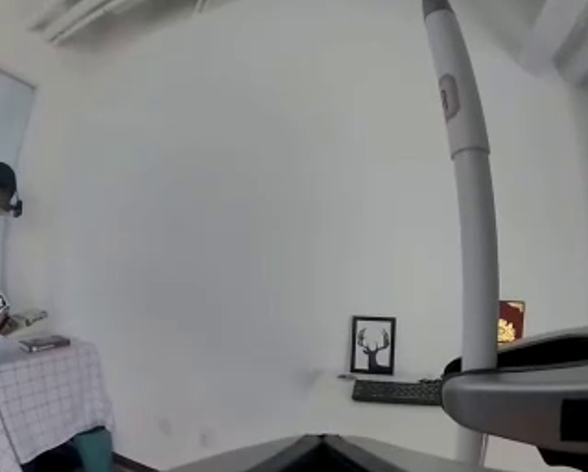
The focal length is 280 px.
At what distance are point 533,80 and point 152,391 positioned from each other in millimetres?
2165

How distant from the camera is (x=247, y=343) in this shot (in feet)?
3.332

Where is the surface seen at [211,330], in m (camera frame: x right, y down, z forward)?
(-0.344, 0.377, 1.070)

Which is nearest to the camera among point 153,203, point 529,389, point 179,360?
point 529,389

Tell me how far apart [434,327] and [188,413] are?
3.582 feet

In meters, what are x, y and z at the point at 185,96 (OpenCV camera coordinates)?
(-0.528, -0.693, 1.311)

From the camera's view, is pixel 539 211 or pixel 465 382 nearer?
pixel 465 382

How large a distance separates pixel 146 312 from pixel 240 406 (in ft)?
2.000

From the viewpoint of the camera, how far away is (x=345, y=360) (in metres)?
0.902

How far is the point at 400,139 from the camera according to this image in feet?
3.223

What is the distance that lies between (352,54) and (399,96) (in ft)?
0.942

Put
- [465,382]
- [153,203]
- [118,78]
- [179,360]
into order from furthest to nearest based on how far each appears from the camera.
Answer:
[118,78]
[153,203]
[179,360]
[465,382]

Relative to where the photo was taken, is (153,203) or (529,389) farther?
(153,203)

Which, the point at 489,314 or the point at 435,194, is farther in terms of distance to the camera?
the point at 435,194

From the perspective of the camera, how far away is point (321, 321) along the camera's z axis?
95.2 cm

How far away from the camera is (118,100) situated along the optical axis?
4.829ft

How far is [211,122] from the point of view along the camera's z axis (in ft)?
4.043

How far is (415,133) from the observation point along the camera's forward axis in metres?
0.971

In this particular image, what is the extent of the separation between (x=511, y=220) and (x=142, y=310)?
156.0 centimetres

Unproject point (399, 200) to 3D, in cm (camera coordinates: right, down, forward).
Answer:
(36.4, -13.4, 94.9)

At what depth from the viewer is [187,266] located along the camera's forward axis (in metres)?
1.148

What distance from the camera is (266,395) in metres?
0.959

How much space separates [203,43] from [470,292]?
5.622ft
